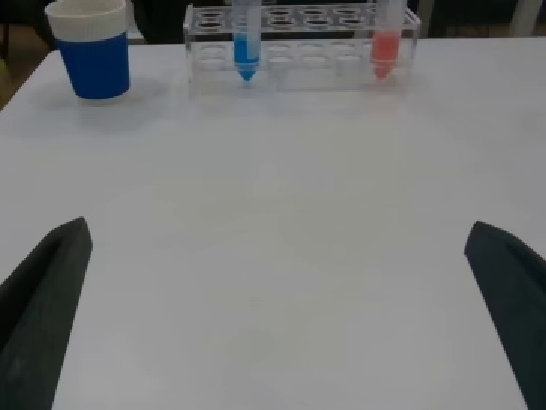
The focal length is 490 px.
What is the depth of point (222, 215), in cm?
36.4
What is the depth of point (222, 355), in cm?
27.0
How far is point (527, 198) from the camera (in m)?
0.38
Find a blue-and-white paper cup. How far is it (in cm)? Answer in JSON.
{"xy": [87, 17], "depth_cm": 43.9}
